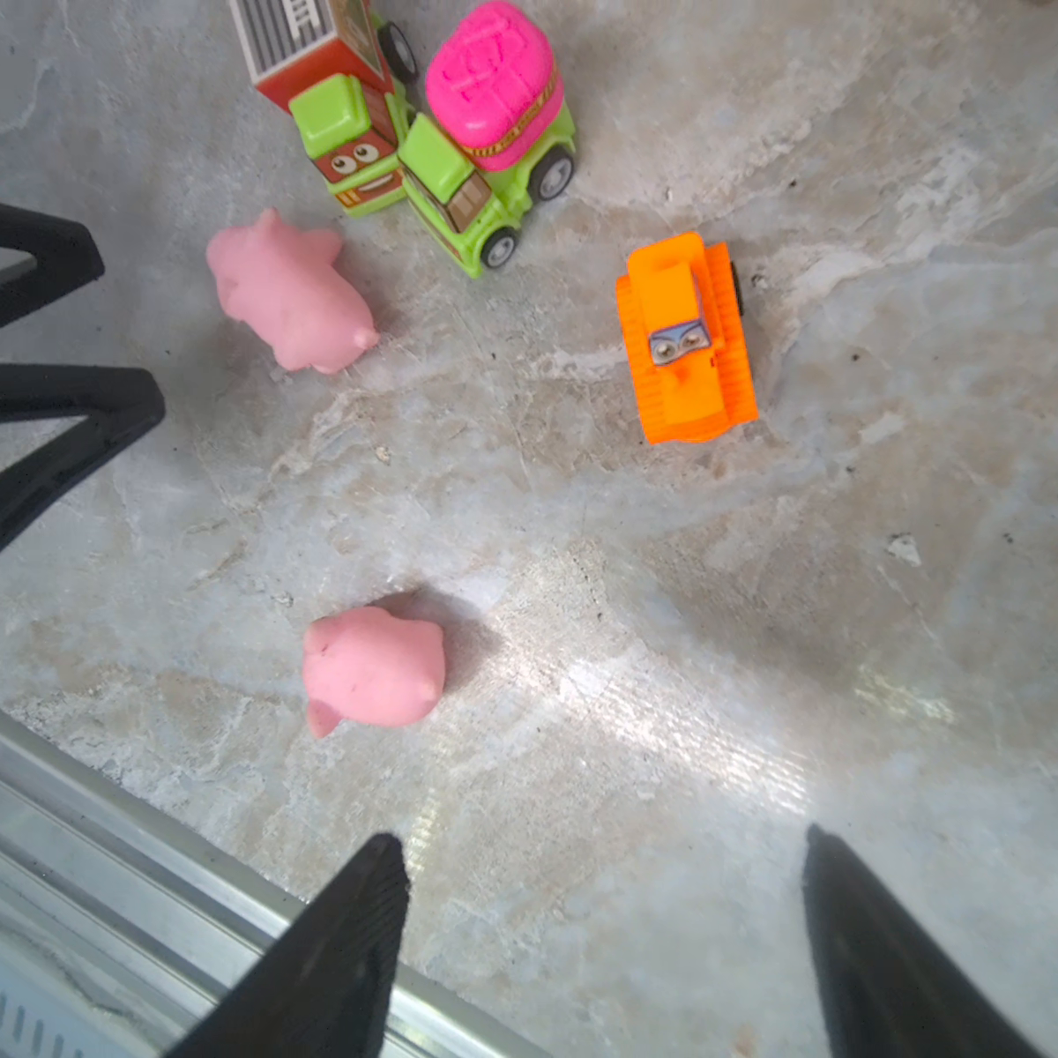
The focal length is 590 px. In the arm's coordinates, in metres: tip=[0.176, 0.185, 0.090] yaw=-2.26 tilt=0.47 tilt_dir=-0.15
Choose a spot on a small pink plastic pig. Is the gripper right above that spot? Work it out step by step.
Small pink plastic pig: at (287, 292)
Spot straight below the gripper: (668, 694)
Offset right in the picture ≈ -0.103 m
Offset up in the picture ≈ 0.107 m
Picture right, in the arm's axes = (cos(yaw), sin(yaw)) = (cos(-2.26), sin(-2.26)) = (-0.636, -0.772)
Picture up, in the arm's axes = (-sin(yaw), cos(yaw)) = (0.772, -0.636)
Move = offset right × picture right + offset up × picture up = -0.103 × (-0.636, -0.772) + 0.107 × (0.772, -0.636) = (0.148, 0.011) m
Goal = tip + move = (0.176, 0.185) + (0.148, 0.011) = (0.324, 0.196) m
Length of the move = √(0.148² + 0.011²) = 0.148 m
Lined up (within 0.02 m)? 0.148 ≥ 0.02, so no
